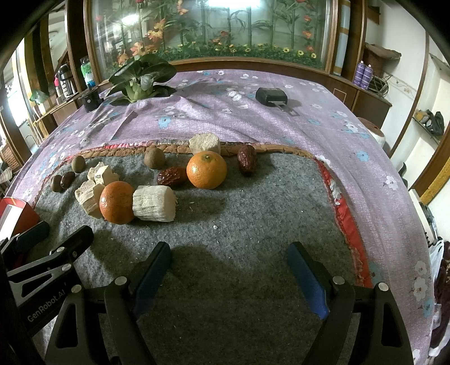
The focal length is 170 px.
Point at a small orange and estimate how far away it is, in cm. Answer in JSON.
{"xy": [207, 168], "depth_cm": 13.2}
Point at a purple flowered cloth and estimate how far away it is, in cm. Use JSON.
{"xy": [216, 102], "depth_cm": 27.7}
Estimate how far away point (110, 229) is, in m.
0.124
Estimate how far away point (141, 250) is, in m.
0.115
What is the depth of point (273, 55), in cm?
85.3
